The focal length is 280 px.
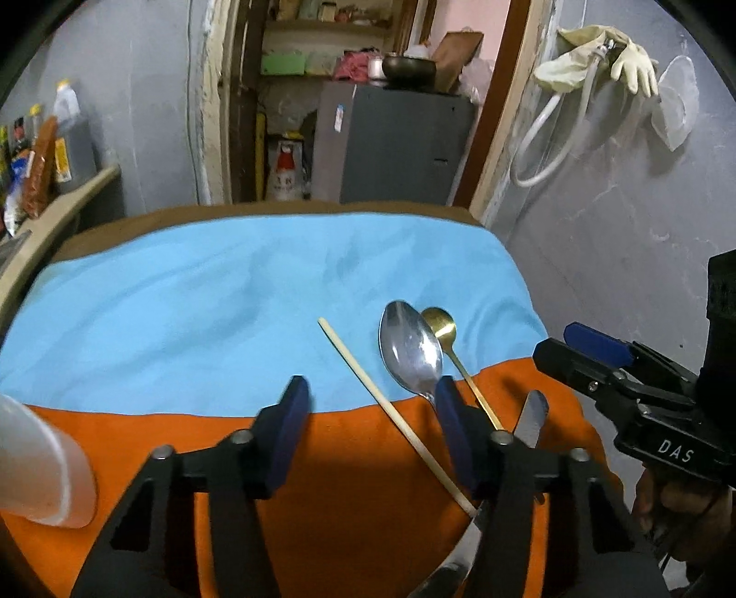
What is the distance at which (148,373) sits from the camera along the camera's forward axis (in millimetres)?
120

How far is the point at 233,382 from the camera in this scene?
0.441ft

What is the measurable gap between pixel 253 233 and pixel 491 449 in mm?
196

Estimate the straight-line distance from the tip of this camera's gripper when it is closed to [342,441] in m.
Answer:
0.033

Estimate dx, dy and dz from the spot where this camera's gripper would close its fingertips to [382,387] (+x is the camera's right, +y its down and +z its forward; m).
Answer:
(0.007, 0.008, 0.022)

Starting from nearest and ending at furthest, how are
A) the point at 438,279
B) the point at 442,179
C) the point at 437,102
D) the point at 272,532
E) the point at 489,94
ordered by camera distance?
the point at 272,532, the point at 438,279, the point at 489,94, the point at 437,102, the point at 442,179

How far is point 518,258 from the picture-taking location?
2.590 feet

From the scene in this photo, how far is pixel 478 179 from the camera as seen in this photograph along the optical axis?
727mm

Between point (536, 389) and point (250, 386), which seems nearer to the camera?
point (250, 386)

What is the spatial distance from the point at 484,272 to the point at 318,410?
0.570 feet

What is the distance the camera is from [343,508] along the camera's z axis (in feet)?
0.345

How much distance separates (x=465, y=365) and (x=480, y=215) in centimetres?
73.2

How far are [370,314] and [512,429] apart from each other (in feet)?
0.381

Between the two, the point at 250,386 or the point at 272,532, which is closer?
the point at 272,532

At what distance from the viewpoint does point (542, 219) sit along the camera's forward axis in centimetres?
67.1

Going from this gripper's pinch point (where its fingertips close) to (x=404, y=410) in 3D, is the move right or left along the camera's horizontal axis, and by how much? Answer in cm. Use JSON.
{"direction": "right", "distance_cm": 1.9}

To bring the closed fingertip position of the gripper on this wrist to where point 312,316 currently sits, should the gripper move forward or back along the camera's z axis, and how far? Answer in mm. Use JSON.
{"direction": "forward", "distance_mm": 39}

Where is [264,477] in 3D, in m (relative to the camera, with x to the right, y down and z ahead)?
(-0.029, 0.045, 0.063)

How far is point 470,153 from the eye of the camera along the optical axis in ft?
2.382

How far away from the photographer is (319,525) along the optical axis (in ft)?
0.319

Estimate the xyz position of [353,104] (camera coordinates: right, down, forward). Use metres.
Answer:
(-0.052, -0.660, 0.727)

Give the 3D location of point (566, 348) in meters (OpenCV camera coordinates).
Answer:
(0.101, 0.020, 0.118)

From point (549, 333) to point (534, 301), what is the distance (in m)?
0.109

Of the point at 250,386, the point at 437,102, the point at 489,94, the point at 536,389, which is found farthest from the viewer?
the point at 437,102

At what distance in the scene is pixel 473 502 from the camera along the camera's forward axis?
0.114 meters

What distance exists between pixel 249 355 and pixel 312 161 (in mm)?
1445
